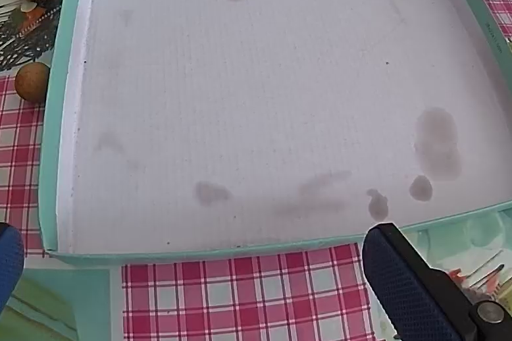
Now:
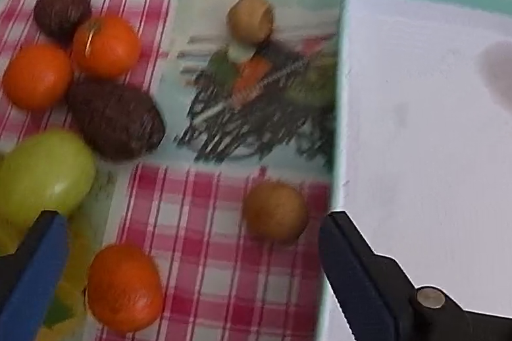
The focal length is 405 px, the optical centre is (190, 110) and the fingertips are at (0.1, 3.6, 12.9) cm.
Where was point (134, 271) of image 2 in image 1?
out of view
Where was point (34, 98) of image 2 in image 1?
out of view
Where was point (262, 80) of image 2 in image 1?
[39, 19]
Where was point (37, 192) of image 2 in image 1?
out of view
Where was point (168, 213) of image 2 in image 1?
out of view
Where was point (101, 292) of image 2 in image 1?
out of view
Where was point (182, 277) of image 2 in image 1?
out of view
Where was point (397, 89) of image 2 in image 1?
[125, 2]
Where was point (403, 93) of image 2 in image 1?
[130, 3]
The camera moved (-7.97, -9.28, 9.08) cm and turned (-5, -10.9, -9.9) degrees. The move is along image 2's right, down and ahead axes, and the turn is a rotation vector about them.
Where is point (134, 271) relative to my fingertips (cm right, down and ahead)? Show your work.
Match in image 1: out of view, so can't triangulate
Estimated depth ≈ 13.9 cm
Right of the camera ≈ -2.1 cm
Down from the camera ≈ 5.9 cm
From the fingertips = (right, down, depth) - fingertips = (-2.1, 5.9, 13.9) - (0.1, 3.6, 12.9) = (-2.2, 2.3, 1.0) cm
Is that point where the fingertips would close? no
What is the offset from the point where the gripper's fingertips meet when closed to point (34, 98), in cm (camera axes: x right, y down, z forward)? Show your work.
Match in image 1: out of view, so can't triangulate
Estimated depth ≈ 18.7 cm
Right of the camera ≈ -7.6 cm
Down from the camera ≈ -0.6 cm
From the fingertips = (right, down, depth) - fingertips = (-7.6, -0.6, 18.7) - (0.1, 3.6, 12.9) = (-7.7, -4.2, 5.8) cm
Is that point where the fingertips would close? no
